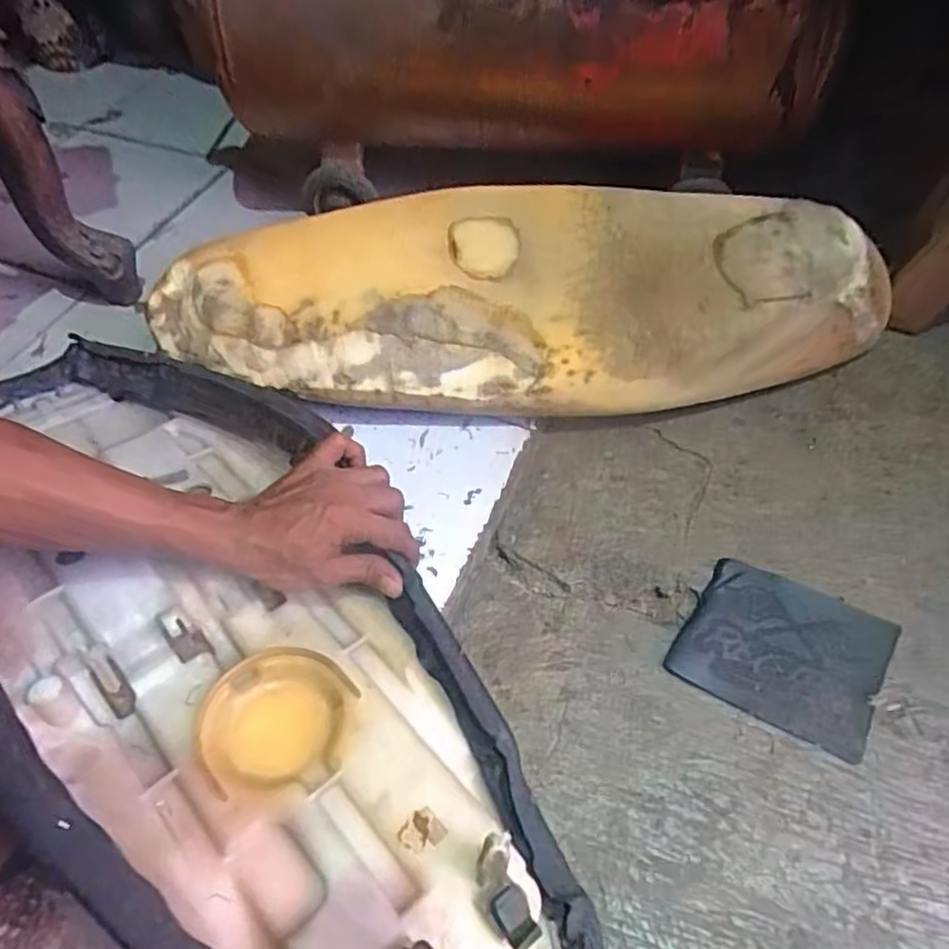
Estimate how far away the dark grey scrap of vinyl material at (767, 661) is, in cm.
55.1
